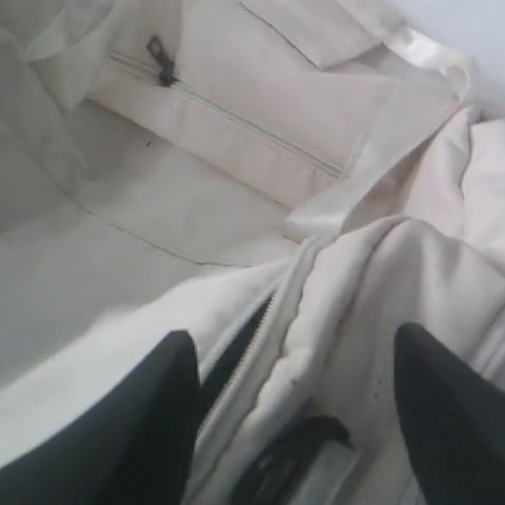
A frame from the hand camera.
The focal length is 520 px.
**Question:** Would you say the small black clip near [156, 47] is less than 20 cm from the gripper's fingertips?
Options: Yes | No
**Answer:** No

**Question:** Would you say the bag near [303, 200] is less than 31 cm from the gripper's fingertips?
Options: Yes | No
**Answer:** Yes

